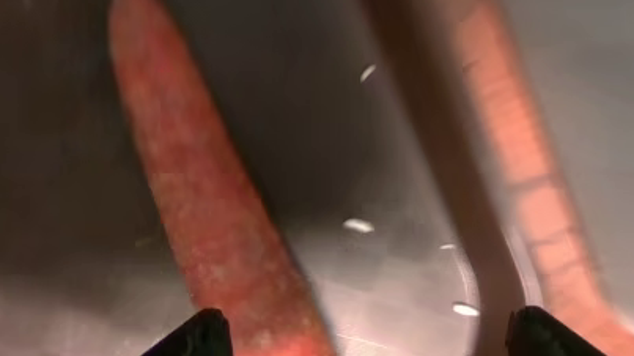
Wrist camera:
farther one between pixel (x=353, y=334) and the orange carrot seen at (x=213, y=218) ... pixel (x=353, y=334)
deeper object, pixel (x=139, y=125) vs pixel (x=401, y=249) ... pixel (x=401, y=249)
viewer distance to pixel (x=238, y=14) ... 13 centimeters
